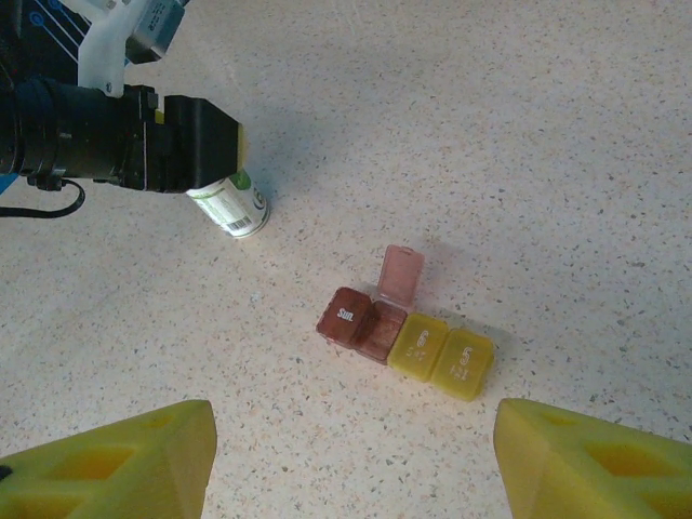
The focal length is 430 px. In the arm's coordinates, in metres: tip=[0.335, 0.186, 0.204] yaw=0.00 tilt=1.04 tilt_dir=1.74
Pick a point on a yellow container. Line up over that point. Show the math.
Yellow container: at (446, 355)
Where the gripper would land: (441, 488)
Gap right in the image ≈ 0.013 m
Gap up in the image ≈ 0.072 m
Image right, in the arm's axes = (cos(yaw), sin(yaw)) = (cos(0.00), sin(0.00)) = (1.000, 0.000)
Image up, in the arm's axes = (-sin(yaw), cos(yaw)) = (0.000, 1.000)
Move = gap right × image right + gap up × image up = 0.013 × (1.000, 0.000) + 0.072 × (0.000, 1.000) = (0.013, 0.072) m
Goal = tip + move = (0.335, 0.186) + (0.013, 0.072) = (0.348, 0.258) m
Distance to move = √(0.013² + 0.072²) = 0.073 m
Lined up already (within 0.02 m)? 0.073 ≥ 0.02, so no
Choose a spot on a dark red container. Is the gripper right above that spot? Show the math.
Dark red container: at (362, 322)
Where the gripper would land: (441, 488)
Gap right in the image ≈ -0.040 m
Gap up in the image ≈ 0.102 m
Image right, in the arm's axes = (cos(yaw), sin(yaw)) = (cos(0.00), sin(0.00)) = (1.000, 0.000)
Image up, in the arm's axes = (-sin(yaw), cos(yaw)) = (0.000, 1.000)
Move = gap right × image right + gap up × image up = -0.040 × (1.000, 0.000) + 0.102 × (0.000, 1.000) = (-0.040, 0.102) m
Goal = tip + move = (0.335, 0.186) + (-0.040, 0.102) = (0.295, 0.288) m
Distance to move = √((-0.040)² + 0.102²) = 0.110 m
Lined up (within 0.02 m)? 0.110 ≥ 0.02, so no
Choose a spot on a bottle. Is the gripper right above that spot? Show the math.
Bottle: at (228, 204)
Where the gripper would land: (441, 488)
Gap right in the image ≈ -0.143 m
Gap up in the image ≈ 0.205 m
Image right, in the arm's axes = (cos(yaw), sin(yaw)) = (cos(0.00), sin(0.00)) = (1.000, 0.000)
Image up, in the arm's axes = (-sin(yaw), cos(yaw)) = (0.000, 1.000)
Move = gap right × image right + gap up × image up = -0.143 × (1.000, 0.000) + 0.205 × (0.000, 1.000) = (-0.143, 0.205) m
Goal = tip + move = (0.335, 0.186) + (-0.143, 0.205) = (0.192, 0.391) m
Distance to move = √((-0.143)² + 0.205²) = 0.250 m
Lined up (within 0.02 m)? 0.250 ≥ 0.02, so no
